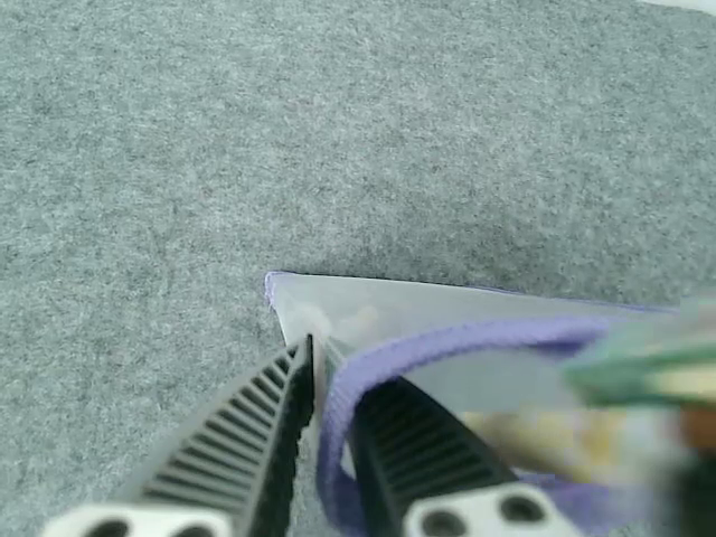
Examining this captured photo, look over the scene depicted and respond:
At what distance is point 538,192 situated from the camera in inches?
13.76

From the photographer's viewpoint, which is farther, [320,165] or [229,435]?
[320,165]

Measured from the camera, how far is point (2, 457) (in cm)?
24.8

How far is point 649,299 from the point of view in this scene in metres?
0.337

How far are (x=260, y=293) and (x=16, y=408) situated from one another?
135mm

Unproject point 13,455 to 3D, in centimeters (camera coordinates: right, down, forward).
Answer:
(-16.9, 9.3, 24.9)

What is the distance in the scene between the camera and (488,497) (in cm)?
7.6

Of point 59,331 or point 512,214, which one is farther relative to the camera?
point 512,214

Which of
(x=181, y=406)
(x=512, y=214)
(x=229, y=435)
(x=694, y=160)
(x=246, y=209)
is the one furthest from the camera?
(x=694, y=160)

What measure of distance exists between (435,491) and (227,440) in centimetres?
3.9

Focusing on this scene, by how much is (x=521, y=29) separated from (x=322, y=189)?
215 millimetres

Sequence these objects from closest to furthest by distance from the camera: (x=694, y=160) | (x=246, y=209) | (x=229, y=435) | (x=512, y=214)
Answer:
(x=229, y=435), (x=246, y=209), (x=512, y=214), (x=694, y=160)

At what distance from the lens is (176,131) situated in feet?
1.049

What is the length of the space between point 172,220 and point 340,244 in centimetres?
10.1

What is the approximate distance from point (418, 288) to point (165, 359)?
152mm

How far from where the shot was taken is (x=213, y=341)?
0.927 ft

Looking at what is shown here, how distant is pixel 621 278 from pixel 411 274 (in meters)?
0.145

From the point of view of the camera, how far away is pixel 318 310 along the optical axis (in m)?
0.267

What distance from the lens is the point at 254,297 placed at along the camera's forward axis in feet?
0.966

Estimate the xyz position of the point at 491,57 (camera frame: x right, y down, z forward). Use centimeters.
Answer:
(10.2, -15.9, 38.1)

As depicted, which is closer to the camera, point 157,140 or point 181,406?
point 181,406

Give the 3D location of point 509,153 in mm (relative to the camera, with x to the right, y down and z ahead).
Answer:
(108, -81, 356)

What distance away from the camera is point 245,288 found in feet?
0.969
